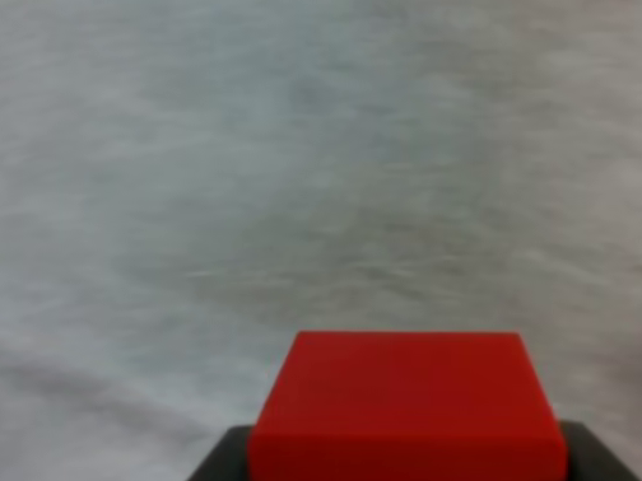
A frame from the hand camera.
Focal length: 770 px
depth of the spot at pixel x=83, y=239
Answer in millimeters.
240
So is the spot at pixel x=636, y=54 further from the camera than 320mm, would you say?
no
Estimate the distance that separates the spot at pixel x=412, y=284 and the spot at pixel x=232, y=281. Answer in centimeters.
5.7
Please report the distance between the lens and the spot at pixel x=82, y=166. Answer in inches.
9.4
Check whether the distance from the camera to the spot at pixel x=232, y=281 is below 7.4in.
no
